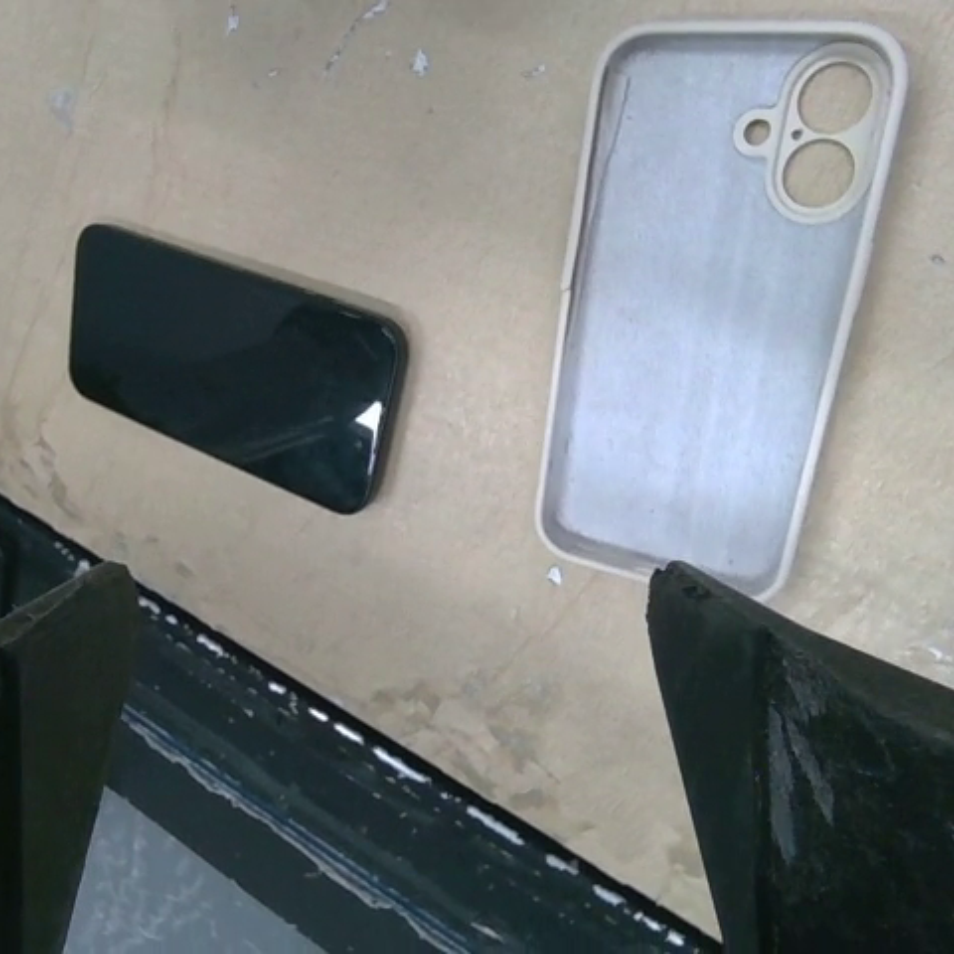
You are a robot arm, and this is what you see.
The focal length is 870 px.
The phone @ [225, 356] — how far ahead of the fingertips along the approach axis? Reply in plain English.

The axial distance from the jaws to the phone @ [225, 356] is 15.1 centimetres.

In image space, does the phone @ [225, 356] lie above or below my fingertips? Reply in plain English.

The phone @ [225, 356] appears above the fingertips in the image.

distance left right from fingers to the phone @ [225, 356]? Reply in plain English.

The sideways correction needed to align the end effector with the phone @ [225, 356] is 6.2 centimetres to the left.

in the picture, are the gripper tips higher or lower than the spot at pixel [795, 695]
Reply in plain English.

In the picture, the gripper tips appear higher than the spot at pixel [795, 695].

